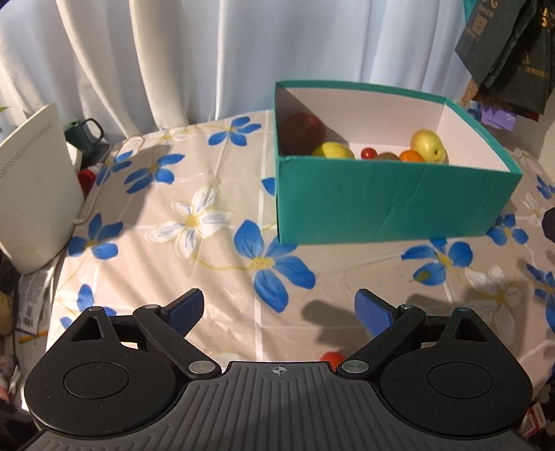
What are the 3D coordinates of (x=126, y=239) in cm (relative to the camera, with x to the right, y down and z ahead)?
(-18.8, 1.3, 28.4)

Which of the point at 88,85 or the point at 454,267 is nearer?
the point at 454,267

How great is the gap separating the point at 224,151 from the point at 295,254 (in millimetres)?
223

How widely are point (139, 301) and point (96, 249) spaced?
11.3 cm

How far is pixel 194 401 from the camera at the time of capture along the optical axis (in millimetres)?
46

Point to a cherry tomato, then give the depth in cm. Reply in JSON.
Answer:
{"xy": [368, 153], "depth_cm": 34.8}

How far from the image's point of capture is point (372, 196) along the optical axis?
21.6cm

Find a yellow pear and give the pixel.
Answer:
(333, 151)

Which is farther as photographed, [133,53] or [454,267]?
[133,53]

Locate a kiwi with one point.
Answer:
[386,156]

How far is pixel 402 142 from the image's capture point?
39.2 cm

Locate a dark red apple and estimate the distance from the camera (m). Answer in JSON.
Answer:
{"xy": [300, 134], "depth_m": 0.332}

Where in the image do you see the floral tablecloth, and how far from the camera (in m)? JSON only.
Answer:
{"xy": [208, 215], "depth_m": 0.296}

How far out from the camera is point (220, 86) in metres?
0.42

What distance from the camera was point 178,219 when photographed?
0.30m

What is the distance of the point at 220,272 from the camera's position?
0.829 ft

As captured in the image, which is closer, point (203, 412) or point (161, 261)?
point (203, 412)

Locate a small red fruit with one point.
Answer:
[331, 357]

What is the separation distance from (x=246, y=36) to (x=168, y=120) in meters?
0.22

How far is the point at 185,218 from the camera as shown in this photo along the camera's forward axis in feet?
1.00

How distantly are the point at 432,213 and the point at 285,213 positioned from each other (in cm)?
15.2

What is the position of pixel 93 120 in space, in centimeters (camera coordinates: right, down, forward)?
(-38.3, -22.6, 40.3)

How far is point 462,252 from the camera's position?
25.7 cm
